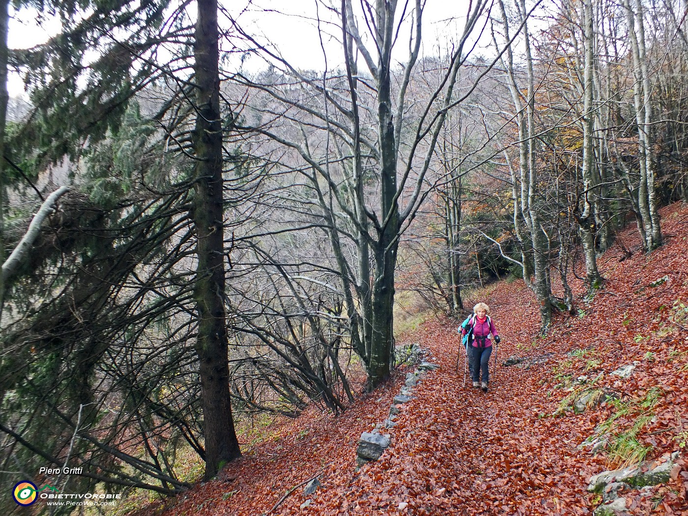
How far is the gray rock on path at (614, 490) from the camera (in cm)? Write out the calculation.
Endpoints: (603, 501), (628, 484)
True size ≈ 27.4 cm
Size in pixels = √((628 − 603)² + (501 − 484)²) = 30 px
Focal length ≈ 370 px
Distance = focal length × true size / size in pixels = 370 × 27.4 / 30 = 337.9 cm
